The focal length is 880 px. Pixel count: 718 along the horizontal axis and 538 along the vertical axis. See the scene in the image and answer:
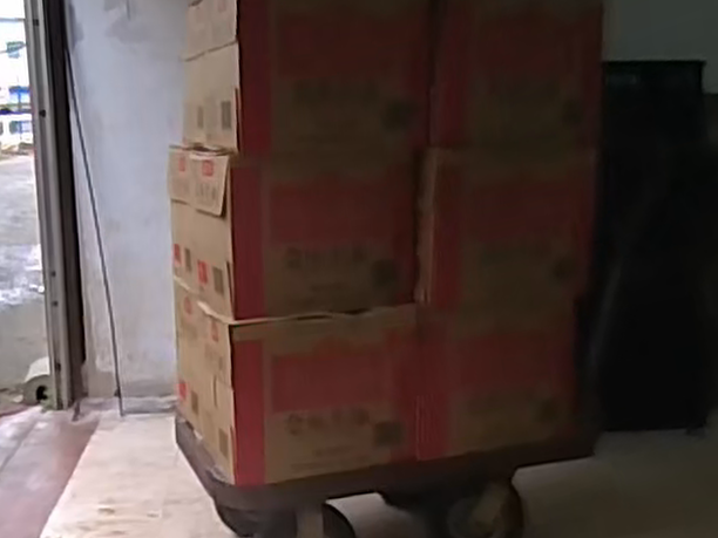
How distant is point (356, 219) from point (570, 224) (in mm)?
444

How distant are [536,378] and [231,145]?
0.786m

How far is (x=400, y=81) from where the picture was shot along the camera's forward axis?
161.7cm

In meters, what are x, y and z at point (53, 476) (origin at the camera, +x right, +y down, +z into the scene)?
(-0.882, 0.600, 2.494)

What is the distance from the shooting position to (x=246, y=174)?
5.076 ft

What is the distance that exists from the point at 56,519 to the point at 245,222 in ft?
3.570

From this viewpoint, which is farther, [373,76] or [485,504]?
[485,504]

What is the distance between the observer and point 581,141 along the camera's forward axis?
1769 millimetres

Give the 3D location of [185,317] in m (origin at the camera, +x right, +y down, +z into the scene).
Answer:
(-0.382, 0.106, 1.925)

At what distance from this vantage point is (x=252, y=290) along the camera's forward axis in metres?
1.590

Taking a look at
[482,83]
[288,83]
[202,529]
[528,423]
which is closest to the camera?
[288,83]

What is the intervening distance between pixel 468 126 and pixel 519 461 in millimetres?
755

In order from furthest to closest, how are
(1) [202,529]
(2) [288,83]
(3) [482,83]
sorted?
(1) [202,529] > (3) [482,83] > (2) [288,83]

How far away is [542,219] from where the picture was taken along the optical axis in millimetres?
1762

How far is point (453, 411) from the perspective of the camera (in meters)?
1.757

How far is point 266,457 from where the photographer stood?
64.74 inches

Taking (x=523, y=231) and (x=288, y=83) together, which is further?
(x=523, y=231)

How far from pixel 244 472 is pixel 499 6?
1004mm

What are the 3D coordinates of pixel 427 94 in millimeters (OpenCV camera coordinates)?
(127, -325, 1649)

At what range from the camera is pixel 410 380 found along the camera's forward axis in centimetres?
172.4

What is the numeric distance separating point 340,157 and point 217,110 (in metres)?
0.246

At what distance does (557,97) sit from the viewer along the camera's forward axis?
174.7cm

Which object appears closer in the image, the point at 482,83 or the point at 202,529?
the point at 482,83
